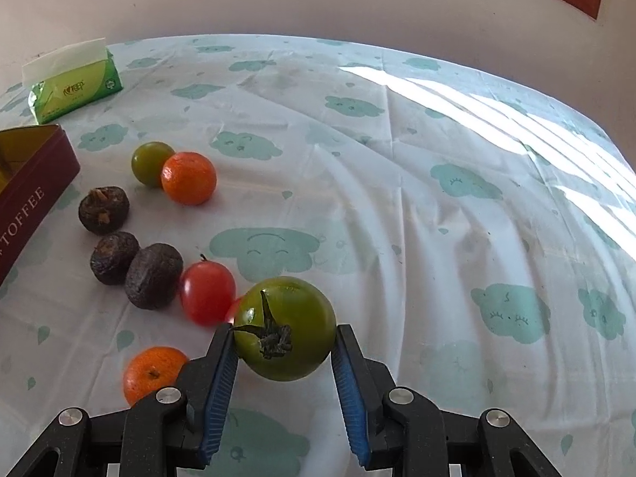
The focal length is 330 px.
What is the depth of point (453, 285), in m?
0.190
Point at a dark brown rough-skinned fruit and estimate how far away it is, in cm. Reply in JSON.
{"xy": [153, 274], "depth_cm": 16.4}
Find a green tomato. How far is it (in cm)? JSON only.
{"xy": [285, 342], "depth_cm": 10.0}
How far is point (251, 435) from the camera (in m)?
0.141
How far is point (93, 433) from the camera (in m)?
0.061
